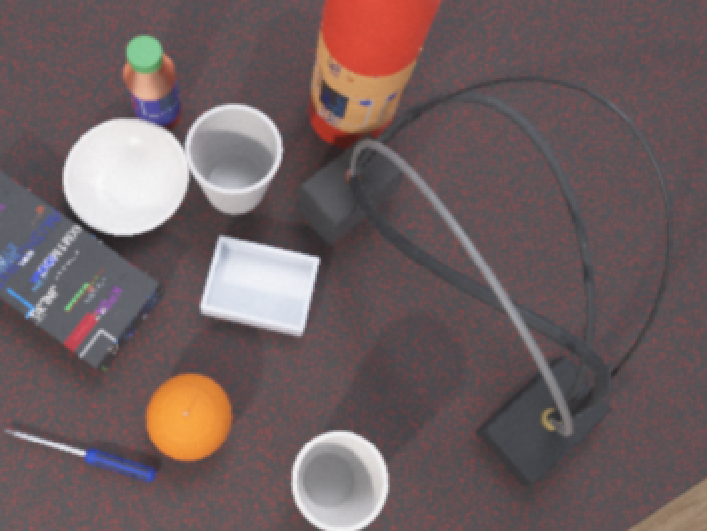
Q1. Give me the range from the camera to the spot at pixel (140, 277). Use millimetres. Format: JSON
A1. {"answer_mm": 707}

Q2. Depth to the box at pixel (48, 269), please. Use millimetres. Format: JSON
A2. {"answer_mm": 698}

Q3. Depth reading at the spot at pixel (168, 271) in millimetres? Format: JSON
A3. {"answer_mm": 751}

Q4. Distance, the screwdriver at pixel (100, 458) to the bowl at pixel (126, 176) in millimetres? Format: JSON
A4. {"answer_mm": 265}

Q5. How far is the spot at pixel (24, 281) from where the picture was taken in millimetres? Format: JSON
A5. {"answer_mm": 693}

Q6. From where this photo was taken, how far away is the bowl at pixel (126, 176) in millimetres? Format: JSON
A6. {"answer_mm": 765}

